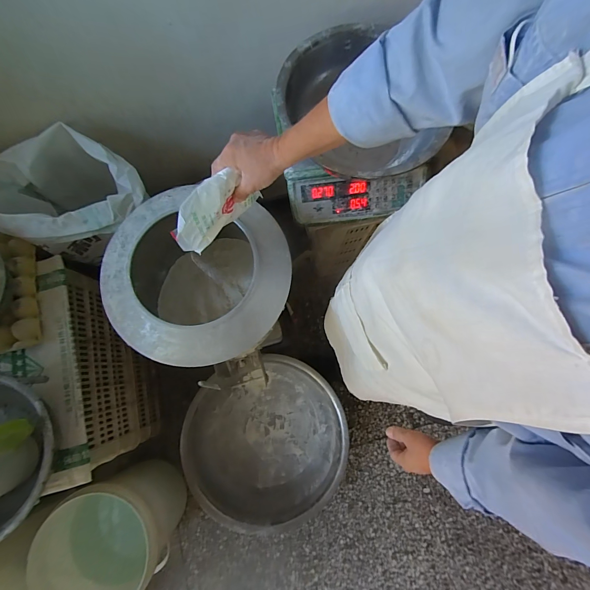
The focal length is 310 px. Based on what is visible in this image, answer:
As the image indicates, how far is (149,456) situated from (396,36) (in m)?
1.37

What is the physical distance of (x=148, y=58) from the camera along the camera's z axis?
65.6cm

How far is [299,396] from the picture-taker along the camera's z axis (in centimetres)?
121.9

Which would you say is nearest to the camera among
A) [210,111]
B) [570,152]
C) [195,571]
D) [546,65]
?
[570,152]

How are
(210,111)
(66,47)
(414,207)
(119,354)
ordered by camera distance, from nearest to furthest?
(414,207)
(66,47)
(210,111)
(119,354)

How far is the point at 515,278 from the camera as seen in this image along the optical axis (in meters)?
0.18

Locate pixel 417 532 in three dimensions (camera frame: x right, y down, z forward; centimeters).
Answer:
(44.9, 86.9, 113.3)

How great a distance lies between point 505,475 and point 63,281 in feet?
2.85

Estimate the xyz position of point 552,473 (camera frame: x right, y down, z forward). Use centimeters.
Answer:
(19.5, 13.6, 23.5)

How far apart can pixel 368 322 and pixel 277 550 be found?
109.9cm

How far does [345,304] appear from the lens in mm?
528

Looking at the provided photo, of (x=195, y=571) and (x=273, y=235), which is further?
(x=195, y=571)

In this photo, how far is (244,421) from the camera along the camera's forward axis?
3.915ft

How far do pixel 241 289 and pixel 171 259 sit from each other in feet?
0.63

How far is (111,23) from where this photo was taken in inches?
22.48

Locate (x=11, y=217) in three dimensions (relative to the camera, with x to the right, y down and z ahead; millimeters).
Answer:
(-584, -160, 637)

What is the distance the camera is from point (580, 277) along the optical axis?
15.6cm

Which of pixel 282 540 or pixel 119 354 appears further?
pixel 282 540

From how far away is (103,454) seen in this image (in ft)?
2.48

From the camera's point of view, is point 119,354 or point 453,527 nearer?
point 119,354

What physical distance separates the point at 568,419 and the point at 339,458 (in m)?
1.00

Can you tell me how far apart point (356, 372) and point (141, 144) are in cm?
80.4

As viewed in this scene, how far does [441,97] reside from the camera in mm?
315
